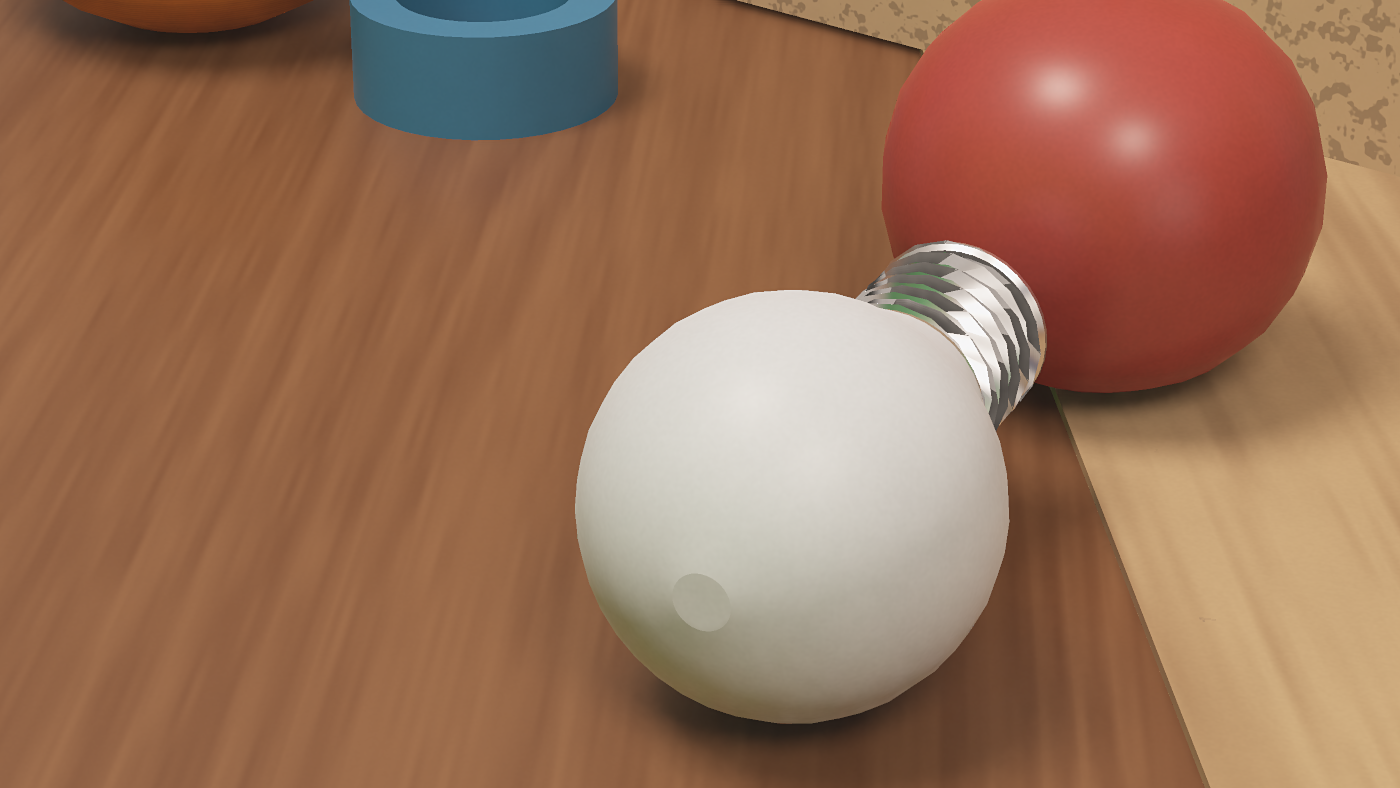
Q: In this picture, how far from the camera is pixel [925, 513] (m)? Reply in plain English.
A: Approximately 0.374 meters.
Q: Is the bulb at pixel [812, 485] further back in the scene than pixel [1261, 17]? Answer yes or no.
A: no
Q: Is pixel [210, 84] set back farther from the camera than pixel [923, 187]? Answer yes or no.
A: yes
Q: What depth does the camera see pixel [1306, 56] at (m)? Reply in plain English.
A: Roughly 0.559 meters from the viewpoint.
